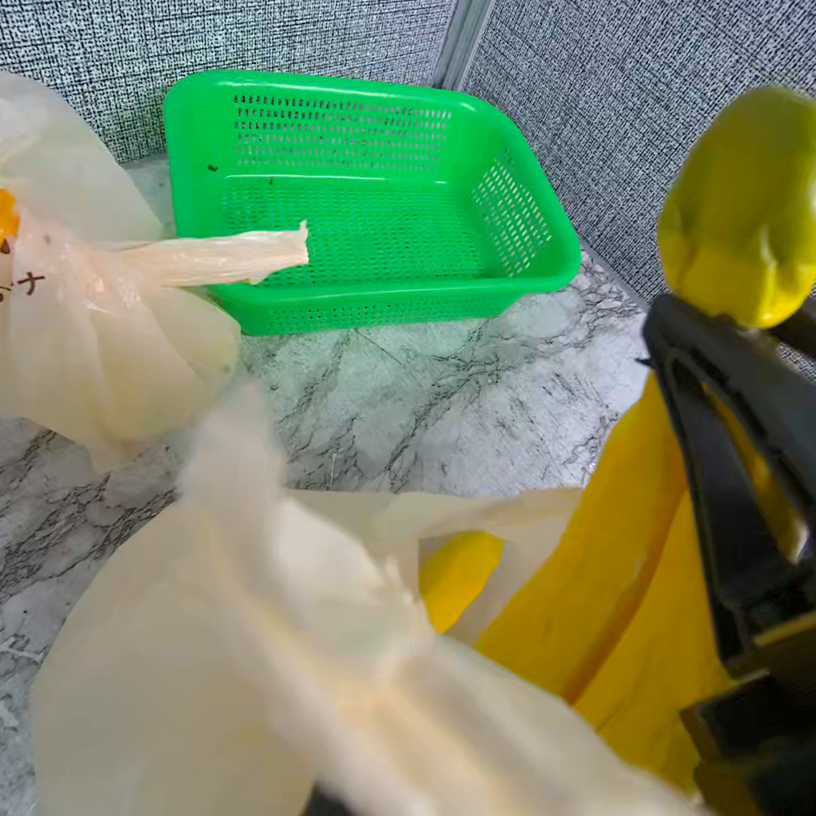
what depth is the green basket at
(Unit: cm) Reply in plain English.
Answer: Roughly 61.7 centimetres.
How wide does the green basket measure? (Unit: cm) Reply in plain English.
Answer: It measures about 24.5 centimetres.
